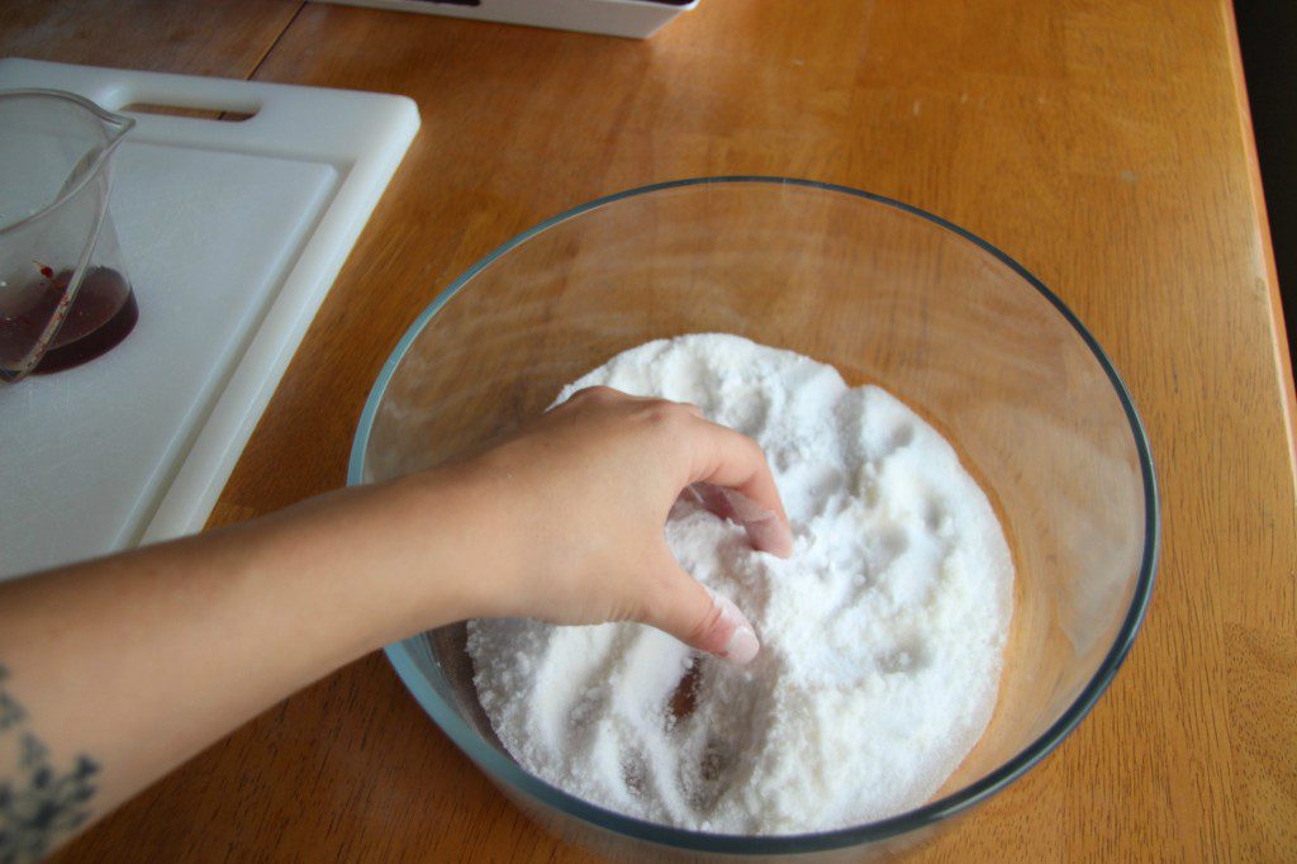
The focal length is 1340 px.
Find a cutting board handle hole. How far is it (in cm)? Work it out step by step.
Pixel: (188, 112)
Endpoints: (119, 108), (255, 115)
Span in pixels = √((255 - 119)² + (115 - 108)²) = 136 px
Real span ≈ 6.7 cm
Distance = focal length · real span / span in pixels = 1340 · 6.7 / 136 = 66.0 cm
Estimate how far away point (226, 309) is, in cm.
56.6
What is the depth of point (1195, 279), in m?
0.54
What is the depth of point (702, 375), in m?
0.52
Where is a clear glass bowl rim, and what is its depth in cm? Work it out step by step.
Pixel: (826, 838)
Endpoints: (346, 480), (1138, 616)
Span in pixels = √((1138 - 346)² + (616 - 480)²) = 804 px
Real span ≈ 21.4 cm
Distance = focal length · real span / span in pixels = 1340 · 21.4 / 804 = 35.7 cm
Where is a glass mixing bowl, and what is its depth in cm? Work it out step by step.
Pixel: (860, 327)
Endpoints: (419, 321), (1151, 535)
Span in pixels = √((1151 - 419)² + (535 - 321)²) = 763 px
Real span ≈ 28.8 cm
Distance = focal length · real span / span in pixels = 1340 · 28.8 / 763 = 50.6 cm
